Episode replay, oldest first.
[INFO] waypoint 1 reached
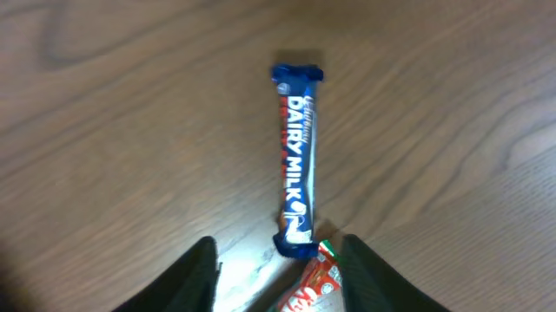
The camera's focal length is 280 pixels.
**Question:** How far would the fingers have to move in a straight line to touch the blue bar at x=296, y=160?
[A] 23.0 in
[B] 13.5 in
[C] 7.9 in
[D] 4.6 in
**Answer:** D

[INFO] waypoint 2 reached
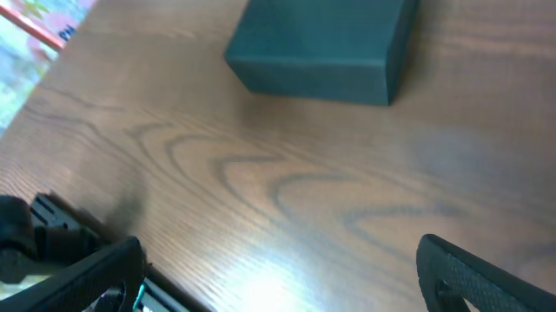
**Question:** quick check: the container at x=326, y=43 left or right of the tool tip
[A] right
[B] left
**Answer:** A

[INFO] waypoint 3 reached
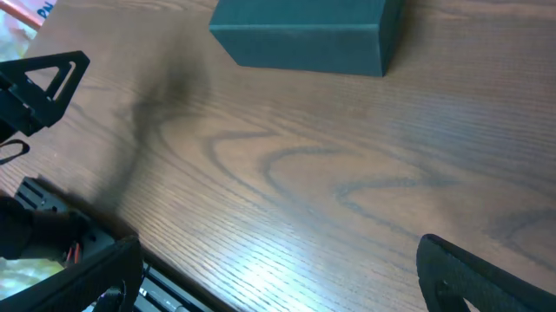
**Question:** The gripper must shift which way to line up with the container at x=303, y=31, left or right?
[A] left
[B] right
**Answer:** B

